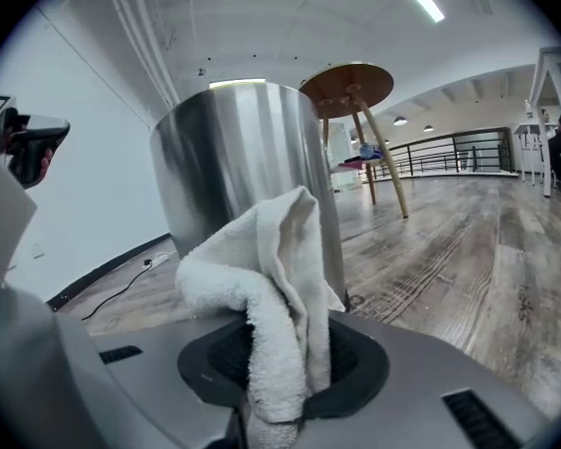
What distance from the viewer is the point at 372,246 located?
391 millimetres

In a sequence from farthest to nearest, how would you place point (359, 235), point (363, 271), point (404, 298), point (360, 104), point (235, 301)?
point (360, 104), point (359, 235), point (363, 271), point (404, 298), point (235, 301)

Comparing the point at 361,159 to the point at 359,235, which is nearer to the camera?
the point at 359,235

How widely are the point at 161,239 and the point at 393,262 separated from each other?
278.2 cm

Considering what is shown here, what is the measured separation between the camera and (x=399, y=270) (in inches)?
9.98

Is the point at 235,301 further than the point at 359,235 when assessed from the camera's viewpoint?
No

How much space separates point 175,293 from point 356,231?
0.66 metres

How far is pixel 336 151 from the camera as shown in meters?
5.17

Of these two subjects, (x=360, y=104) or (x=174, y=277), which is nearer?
(x=174, y=277)

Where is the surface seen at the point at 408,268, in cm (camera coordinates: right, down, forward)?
(26.9, 9.0, 24.8)

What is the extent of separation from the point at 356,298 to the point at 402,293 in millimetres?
81

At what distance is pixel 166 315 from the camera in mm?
276

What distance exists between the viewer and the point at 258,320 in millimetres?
71

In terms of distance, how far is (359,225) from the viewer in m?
0.60

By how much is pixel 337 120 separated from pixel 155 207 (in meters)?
6.00

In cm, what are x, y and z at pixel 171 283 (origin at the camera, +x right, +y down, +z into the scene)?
(-40.1, 21.1, 45.6)

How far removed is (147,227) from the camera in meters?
1.72

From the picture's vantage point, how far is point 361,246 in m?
0.41

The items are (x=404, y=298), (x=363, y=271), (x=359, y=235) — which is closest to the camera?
(x=404, y=298)

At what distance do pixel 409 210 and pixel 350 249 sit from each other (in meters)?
0.57

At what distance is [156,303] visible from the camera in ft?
1.10

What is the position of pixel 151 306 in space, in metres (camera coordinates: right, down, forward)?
(-0.383, 0.236, 0.326)

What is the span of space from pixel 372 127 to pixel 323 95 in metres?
0.33
